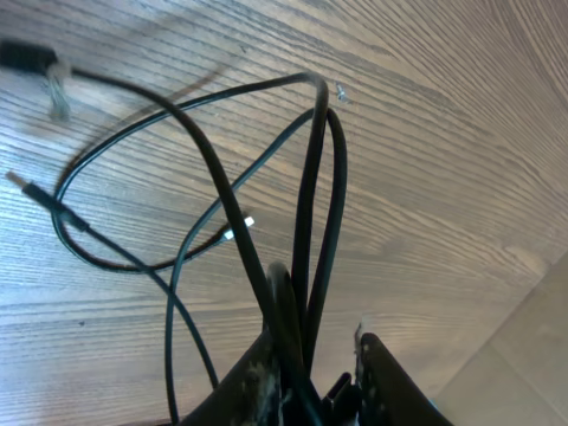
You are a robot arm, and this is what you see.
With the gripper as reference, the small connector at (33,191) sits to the left.
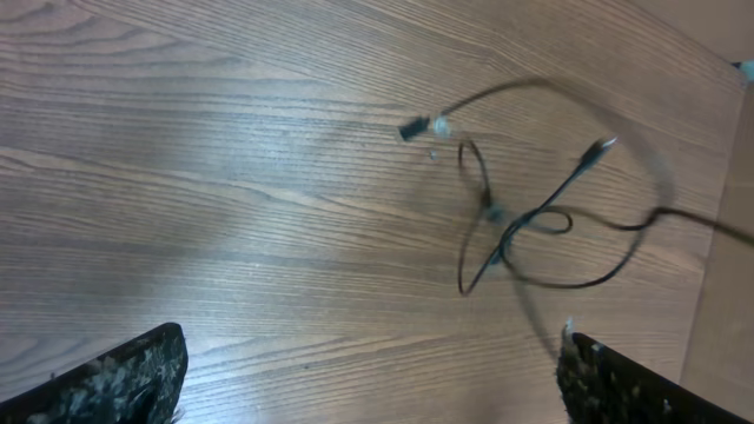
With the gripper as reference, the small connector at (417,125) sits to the right.
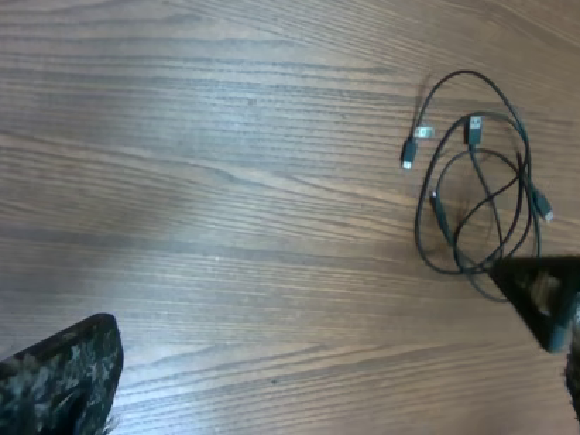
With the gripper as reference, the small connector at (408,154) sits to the right.
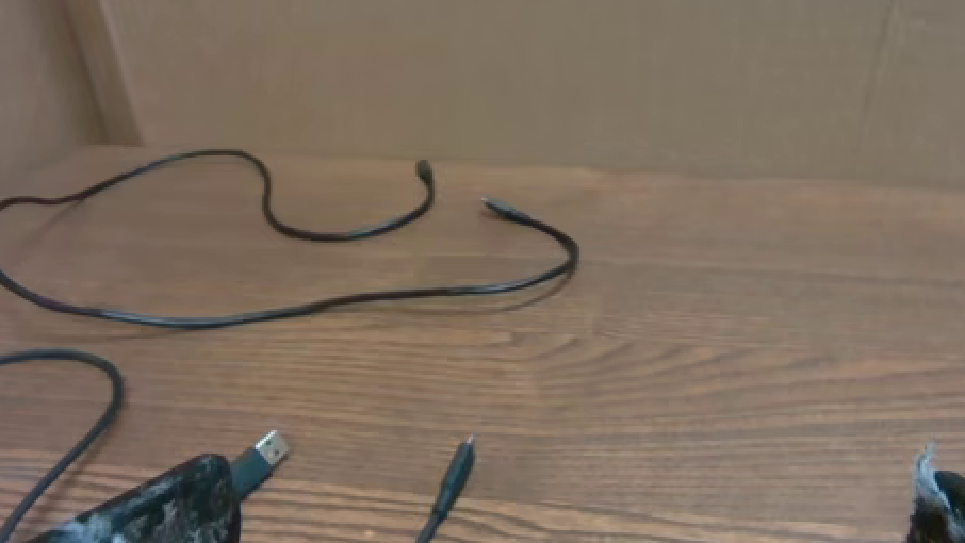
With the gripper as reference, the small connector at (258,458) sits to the left.
